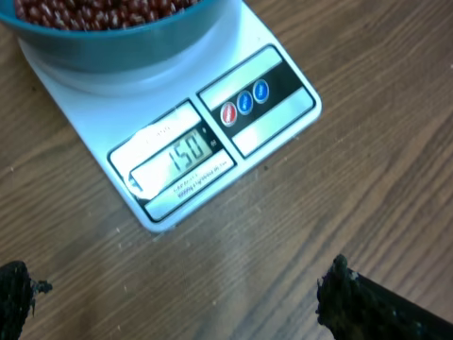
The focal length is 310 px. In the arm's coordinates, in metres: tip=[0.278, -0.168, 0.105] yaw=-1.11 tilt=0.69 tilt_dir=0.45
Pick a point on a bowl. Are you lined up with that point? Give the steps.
Bowl: at (115, 49)
Going straight down, the gripper lands at: (178, 260)
Offset right in the picture ≈ -0.031 m
Offset up in the picture ≈ 0.098 m
Picture right, in the arm's axes = (cos(yaw), sin(yaw)) = (cos(-1.11), sin(-1.11)) = (0.445, -0.896)
Picture up, in the arm's axes = (-sin(yaw), cos(yaw)) = (0.896, 0.445)
Move = offset right × picture right + offset up × picture up = -0.031 × (0.445, -0.896) + 0.098 × (0.896, 0.445) = (0.074, 0.071) m
Target = tip + move = (0.278, -0.168) + (0.074, 0.071) = (0.352, -0.097) m
Distance to move = √(0.074² + 0.071²) = 0.103 m
Lined up (within 0.02 m)? 0.103 ≥ 0.02, so no
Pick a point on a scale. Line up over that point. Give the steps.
Scale: at (258, 127)
Going straight down, the gripper lands at: (178, 260)
Offset right in the picture ≈ 0.053 m
Offset up in the picture ≈ 0.089 m
Picture right, in the arm's axes = (cos(yaw), sin(yaw)) = (cos(-1.11), sin(-1.11)) = (0.445, -0.896)
Picture up, in the arm's axes = (-sin(yaw), cos(yaw)) = (0.896, 0.445)
Move = offset right × picture right + offset up × picture up = 0.053 × (0.445, -0.896) + 0.089 × (0.896, 0.445) = (0.103, -0.008) m
Target = tip + move = (0.278, -0.168) + (0.103, -0.008) = (0.381, -0.176) m
Distance to move = √(0.103² + (-0.008)²) = 0.103 m
Already lined up (within 0.02 m)? 0.103 ≥ 0.02, so no
